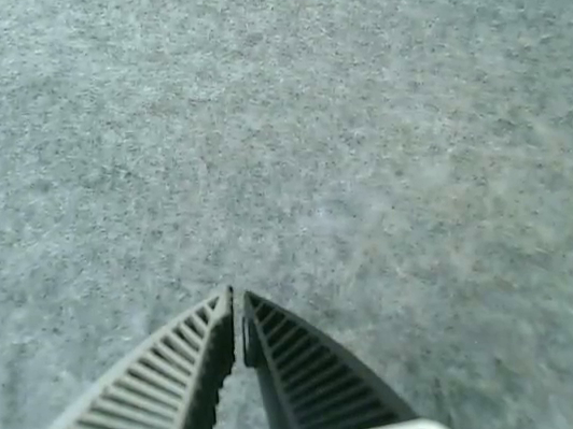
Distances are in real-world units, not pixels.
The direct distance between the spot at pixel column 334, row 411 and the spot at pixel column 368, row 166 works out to 134 mm.
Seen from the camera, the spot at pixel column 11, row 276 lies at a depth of 180 mm.
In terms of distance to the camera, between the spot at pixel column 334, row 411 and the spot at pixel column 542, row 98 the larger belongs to the spot at pixel column 542, row 98.
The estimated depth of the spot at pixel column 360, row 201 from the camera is 195 mm.
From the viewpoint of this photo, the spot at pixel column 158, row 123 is 210 mm away.
